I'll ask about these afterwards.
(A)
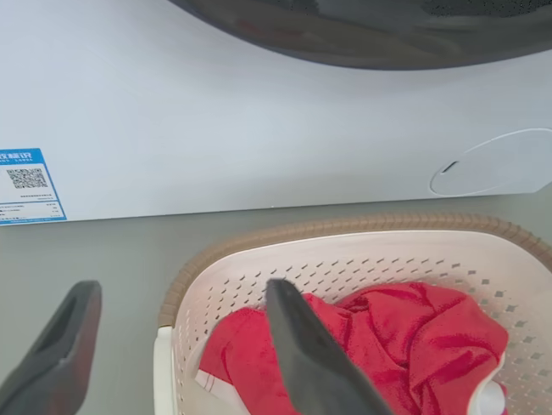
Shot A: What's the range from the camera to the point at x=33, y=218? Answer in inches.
approximately 14 inches
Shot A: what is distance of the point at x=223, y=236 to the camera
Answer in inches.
approximately 17 inches
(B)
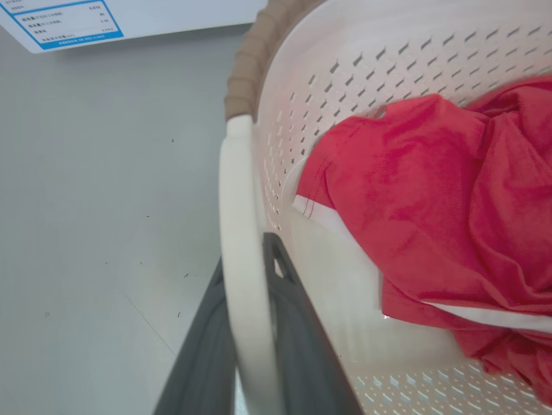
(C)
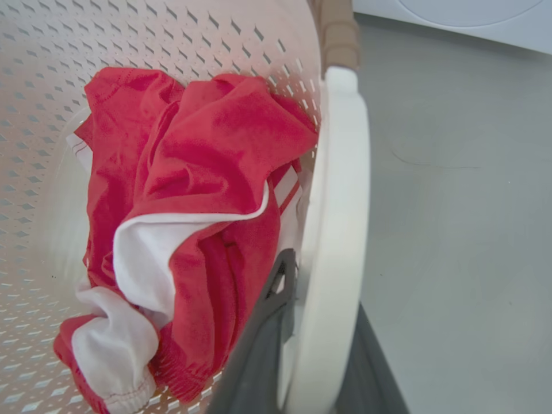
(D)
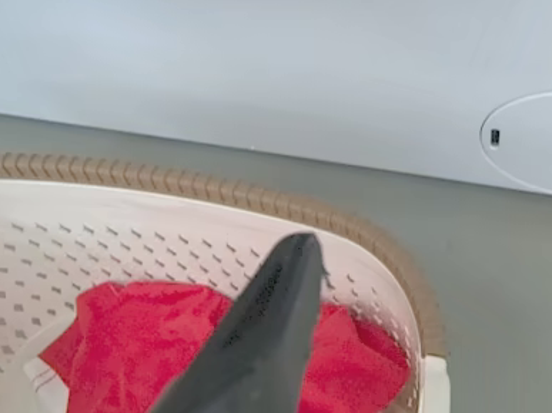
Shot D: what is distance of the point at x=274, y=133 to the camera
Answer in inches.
approximately 17 inches
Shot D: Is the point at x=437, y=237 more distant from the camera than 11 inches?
yes
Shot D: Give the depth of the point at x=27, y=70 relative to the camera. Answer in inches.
approximately 18 inches
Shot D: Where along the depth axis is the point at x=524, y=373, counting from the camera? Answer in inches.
approximately 15 inches
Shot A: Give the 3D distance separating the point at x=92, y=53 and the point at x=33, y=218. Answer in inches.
approximately 8 inches
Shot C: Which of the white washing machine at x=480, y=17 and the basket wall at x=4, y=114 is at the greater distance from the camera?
the basket wall
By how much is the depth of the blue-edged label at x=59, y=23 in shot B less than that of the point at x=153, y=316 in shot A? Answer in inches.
7 inches
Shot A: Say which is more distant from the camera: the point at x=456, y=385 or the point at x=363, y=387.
the point at x=456, y=385
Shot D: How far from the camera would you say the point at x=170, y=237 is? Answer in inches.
approximately 15 inches
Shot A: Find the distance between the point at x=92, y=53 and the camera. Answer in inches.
approximately 9 inches
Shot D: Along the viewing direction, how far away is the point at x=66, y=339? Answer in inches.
approximately 18 inches
